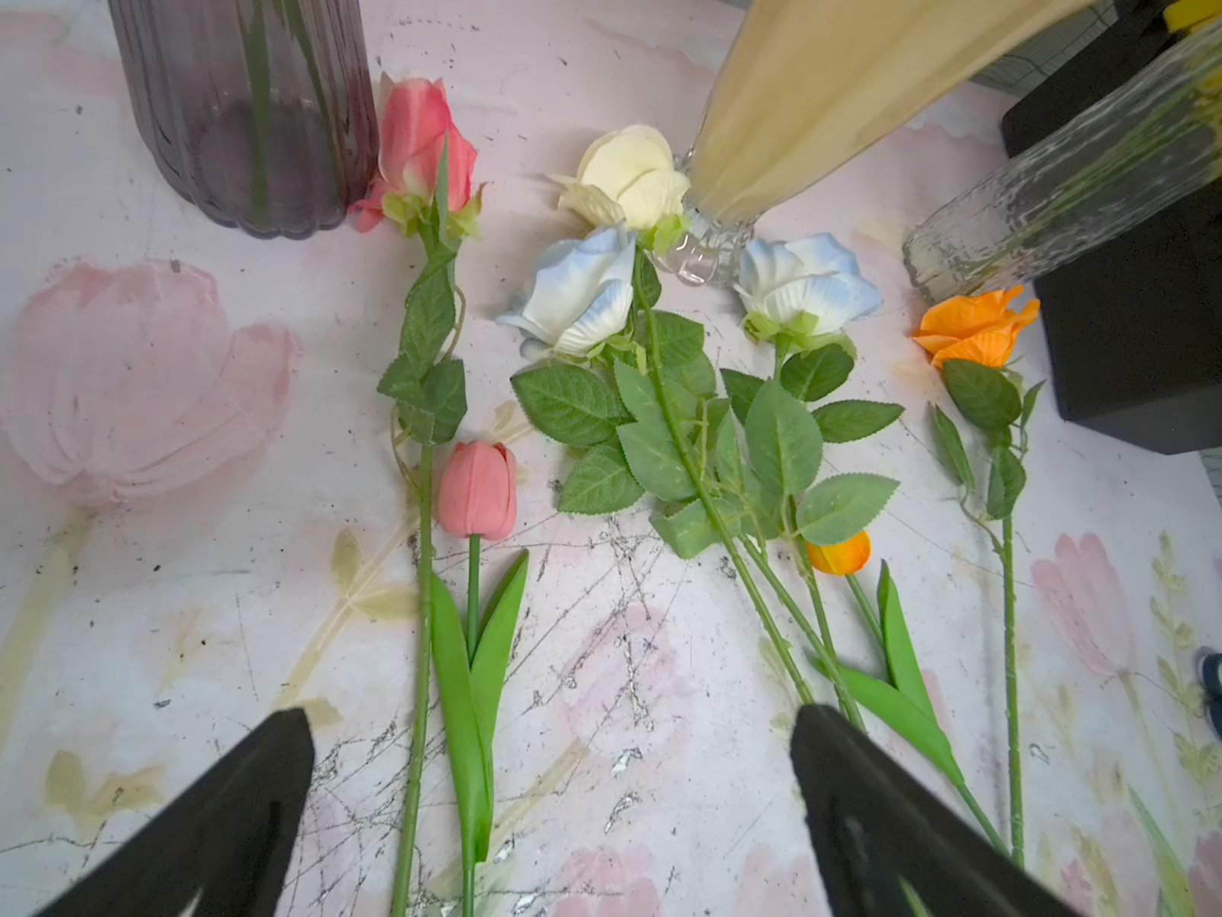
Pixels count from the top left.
[request] If this photo were printed on thin paper and viewed from the front, which side would the ribbed purple vase be on, left or right?
[reply] Left.
[request] Facing the same way as the lens, would the ribbed purple vase be off to your left or right?
[reply] Left.
